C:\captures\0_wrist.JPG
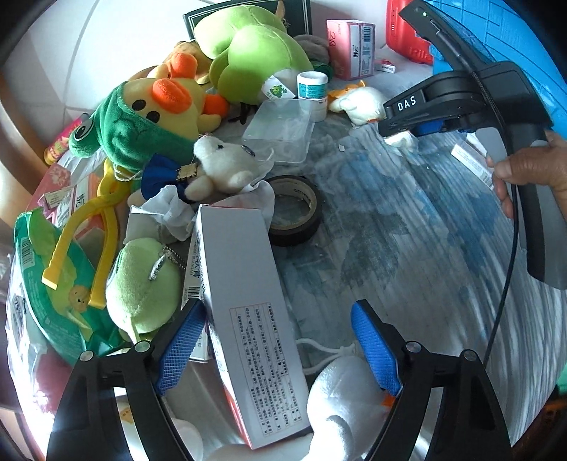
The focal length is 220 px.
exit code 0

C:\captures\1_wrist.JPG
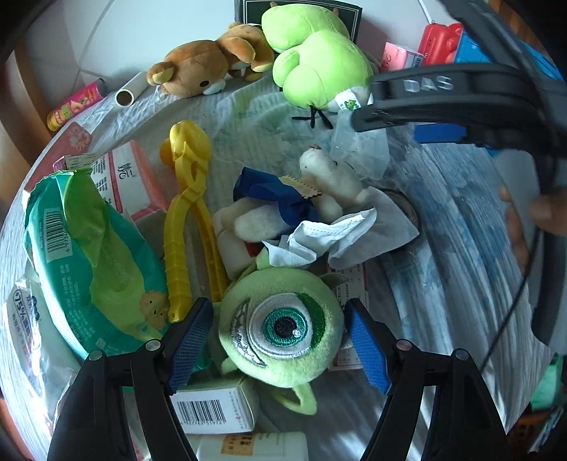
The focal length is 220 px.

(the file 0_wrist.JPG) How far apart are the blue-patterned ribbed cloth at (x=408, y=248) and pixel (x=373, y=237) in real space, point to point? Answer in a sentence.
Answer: It's about 3.0cm.
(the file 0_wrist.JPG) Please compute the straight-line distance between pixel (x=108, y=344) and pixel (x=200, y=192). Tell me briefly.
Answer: Best guess: 13.3cm.
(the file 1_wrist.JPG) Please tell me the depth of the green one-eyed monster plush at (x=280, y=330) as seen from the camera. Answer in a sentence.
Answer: The depth is 9.6cm.
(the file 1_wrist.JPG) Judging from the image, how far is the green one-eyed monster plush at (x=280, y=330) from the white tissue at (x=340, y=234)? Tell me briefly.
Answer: Just about 5.6cm.
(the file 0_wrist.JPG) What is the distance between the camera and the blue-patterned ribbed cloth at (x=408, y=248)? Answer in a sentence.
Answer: It's roughly 14.8cm from the lens.
